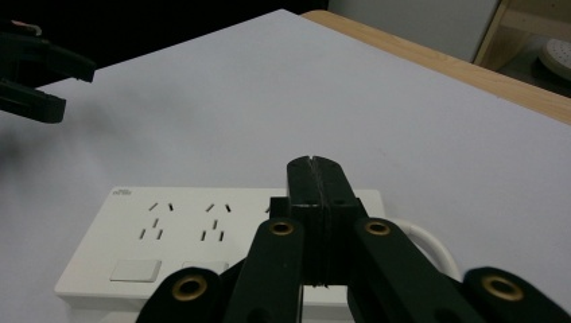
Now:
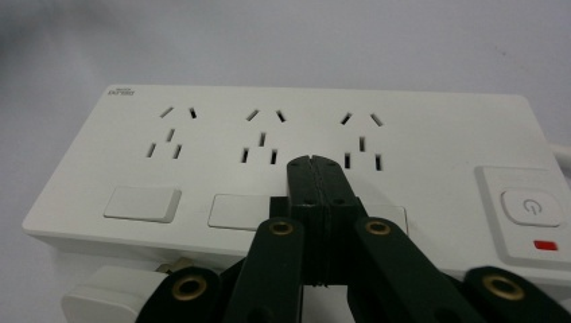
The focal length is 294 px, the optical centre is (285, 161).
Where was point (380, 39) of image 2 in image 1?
[305, 144]
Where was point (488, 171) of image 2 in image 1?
hidden
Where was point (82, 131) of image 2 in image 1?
[95, 221]
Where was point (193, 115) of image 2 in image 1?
[171, 208]
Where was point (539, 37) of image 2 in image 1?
[408, 141]
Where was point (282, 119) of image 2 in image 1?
[228, 210]
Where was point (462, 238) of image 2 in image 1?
hidden
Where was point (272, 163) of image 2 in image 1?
[220, 240]
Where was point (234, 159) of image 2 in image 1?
[197, 238]
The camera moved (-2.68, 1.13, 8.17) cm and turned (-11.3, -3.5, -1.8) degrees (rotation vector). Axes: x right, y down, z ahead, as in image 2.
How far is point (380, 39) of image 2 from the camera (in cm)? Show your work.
In image 1: (305, 144)
Lens distortion: small
Without the rotation = (305, 144) rotated by (11.3, 3.5, 1.8) degrees = (326, 85)
Disparity in x = 326 - 380 = -54 px
Pixels from centre = 326 - 285 = 41 px
Depth = (focal length * move right - pixels from centre * move ahead) / disparity = (294 * (-2.68) - 41 * 8.17) / (-54) = (-787.92 - 334.97) / (-54) = -1122.89 / (-54) = 20.8 cm
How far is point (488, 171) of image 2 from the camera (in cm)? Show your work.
In image 1: hidden, so can't triangulate
Estimated depth: about 11.3 cm
